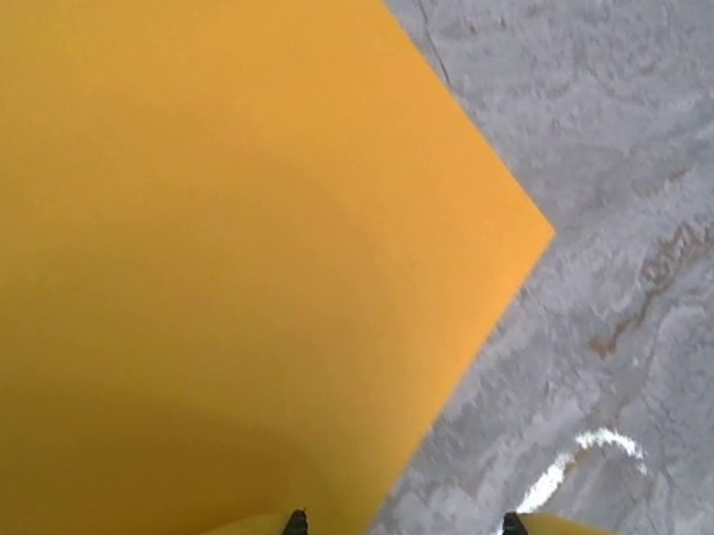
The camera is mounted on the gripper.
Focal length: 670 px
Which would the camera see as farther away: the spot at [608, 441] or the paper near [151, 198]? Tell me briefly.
The spot at [608, 441], by depth.
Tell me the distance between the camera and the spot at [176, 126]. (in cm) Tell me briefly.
Estimated at 8.8 centimetres.
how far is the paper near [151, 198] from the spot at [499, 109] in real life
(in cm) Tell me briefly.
approx 7.0 centimetres
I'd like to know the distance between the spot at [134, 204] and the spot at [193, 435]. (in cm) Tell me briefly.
Around 3.1 centimetres, point to point.
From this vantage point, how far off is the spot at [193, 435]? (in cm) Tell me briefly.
About 8.8 centimetres from the camera.
